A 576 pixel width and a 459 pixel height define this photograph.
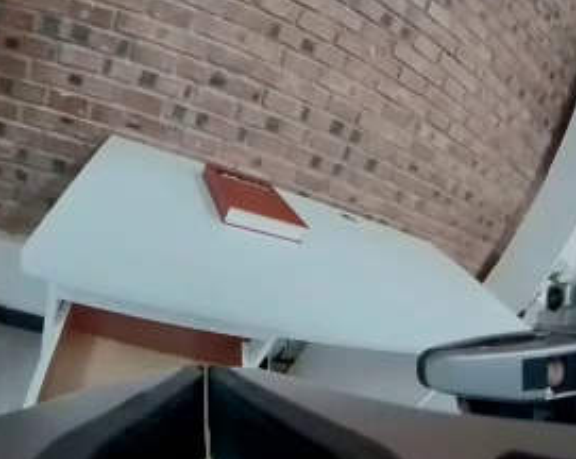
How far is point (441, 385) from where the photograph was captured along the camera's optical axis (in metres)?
0.20

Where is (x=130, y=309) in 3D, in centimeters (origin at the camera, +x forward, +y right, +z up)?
(37.3, -19.6, -10.6)

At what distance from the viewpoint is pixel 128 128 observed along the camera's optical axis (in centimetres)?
75.2

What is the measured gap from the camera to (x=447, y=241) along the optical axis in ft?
4.76

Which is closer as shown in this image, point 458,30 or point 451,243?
point 458,30

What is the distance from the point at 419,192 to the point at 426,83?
398mm

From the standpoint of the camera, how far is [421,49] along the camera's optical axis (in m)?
0.97

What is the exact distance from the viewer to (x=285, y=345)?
120.0 cm

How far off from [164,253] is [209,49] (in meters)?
0.61

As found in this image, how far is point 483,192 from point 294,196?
94.7cm

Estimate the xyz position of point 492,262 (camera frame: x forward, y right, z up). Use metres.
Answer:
(1.700, 1.107, -0.181)

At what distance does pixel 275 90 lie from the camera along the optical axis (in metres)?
0.86

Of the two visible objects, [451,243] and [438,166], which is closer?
[438,166]

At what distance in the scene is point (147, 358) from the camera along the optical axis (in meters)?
0.50

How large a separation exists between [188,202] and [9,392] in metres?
0.80

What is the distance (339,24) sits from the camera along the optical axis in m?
0.84

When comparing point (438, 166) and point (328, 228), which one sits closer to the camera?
point (328, 228)
